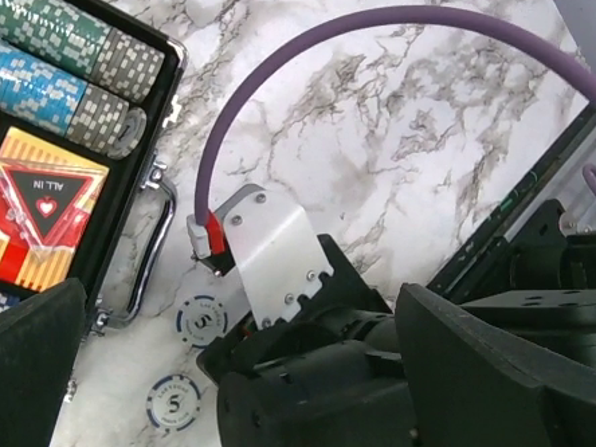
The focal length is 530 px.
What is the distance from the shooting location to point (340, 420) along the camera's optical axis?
0.17 m

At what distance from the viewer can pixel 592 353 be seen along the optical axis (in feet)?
0.53

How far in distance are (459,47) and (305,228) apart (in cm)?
36.6

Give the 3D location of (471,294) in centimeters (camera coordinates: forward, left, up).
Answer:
(52.8, -17.0, -7.0)

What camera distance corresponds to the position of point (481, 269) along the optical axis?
54.1 cm

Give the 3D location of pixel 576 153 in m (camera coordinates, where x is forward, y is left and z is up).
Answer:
(0.643, -0.329, 0.083)

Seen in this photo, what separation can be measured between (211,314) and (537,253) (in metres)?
0.34

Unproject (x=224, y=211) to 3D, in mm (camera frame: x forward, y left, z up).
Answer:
(298, 42, 7)

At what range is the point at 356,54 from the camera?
49.5 cm

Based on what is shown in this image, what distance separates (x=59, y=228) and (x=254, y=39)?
0.756 feet

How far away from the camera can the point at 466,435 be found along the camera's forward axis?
10.2 cm

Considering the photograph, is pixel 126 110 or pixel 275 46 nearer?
pixel 126 110

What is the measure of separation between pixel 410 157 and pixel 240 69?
18.6 centimetres

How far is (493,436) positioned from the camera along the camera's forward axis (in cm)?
9.0

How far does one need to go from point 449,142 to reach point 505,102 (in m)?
0.10

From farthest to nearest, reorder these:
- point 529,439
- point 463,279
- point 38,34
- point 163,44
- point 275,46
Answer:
1. point 463,279
2. point 275,46
3. point 163,44
4. point 38,34
5. point 529,439

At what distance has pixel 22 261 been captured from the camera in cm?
31.2

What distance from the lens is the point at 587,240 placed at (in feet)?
1.55

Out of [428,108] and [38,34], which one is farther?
[428,108]

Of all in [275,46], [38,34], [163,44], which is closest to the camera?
[38,34]

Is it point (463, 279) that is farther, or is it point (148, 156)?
point (463, 279)

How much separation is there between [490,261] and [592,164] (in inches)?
8.69

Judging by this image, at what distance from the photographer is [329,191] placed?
0.46 meters
